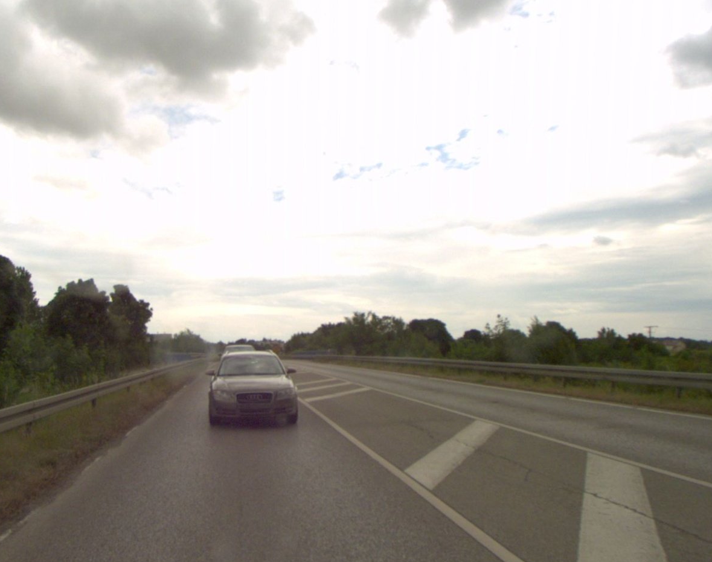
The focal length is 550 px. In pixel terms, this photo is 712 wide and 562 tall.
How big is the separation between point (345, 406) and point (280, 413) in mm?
4404

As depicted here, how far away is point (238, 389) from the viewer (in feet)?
32.9

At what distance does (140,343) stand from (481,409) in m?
38.7

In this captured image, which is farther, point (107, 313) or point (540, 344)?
point (107, 313)

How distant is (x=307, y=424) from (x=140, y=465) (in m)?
4.56

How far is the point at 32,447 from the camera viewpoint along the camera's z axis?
7036mm

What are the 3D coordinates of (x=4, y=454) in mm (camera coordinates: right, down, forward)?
(-4928, 2401, 6641)

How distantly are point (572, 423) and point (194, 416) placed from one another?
26.0ft

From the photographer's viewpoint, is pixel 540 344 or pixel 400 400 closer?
pixel 400 400

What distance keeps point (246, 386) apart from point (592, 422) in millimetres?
6570

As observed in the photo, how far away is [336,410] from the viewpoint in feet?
44.3

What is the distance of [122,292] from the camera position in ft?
153

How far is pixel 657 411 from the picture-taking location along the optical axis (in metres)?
12.8

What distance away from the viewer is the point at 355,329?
54.2m

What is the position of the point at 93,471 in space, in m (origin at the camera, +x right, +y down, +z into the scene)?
(-3.56, 2.56, 6.64)

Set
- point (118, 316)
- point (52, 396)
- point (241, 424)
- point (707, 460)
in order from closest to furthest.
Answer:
point (707, 460) < point (241, 424) < point (52, 396) < point (118, 316)

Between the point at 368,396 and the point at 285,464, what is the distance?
31.5 feet

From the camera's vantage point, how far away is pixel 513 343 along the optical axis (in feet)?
85.7

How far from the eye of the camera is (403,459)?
784 centimetres

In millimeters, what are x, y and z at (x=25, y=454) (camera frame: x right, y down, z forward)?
(-4634, 2399, 6699)

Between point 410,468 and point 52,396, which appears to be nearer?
point 410,468

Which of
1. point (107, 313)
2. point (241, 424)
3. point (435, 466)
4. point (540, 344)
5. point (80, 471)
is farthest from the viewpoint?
point (107, 313)

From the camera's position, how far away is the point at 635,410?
1316 cm
